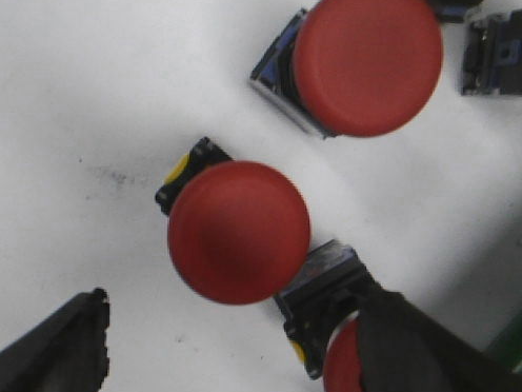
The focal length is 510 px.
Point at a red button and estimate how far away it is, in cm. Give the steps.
Pixel: (367, 52)
Opposite edges: (293, 57), (441, 57)
Apparent size = 441 − 293 = 148 px
Physical size ≈ 3.8 cm
Distance from the camera = focal length × physical size ÷ apparent size = 510 × 3.8 ÷ 148 = 13.1 cm
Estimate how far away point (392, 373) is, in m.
0.106
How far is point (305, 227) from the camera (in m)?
0.139
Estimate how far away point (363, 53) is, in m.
0.130
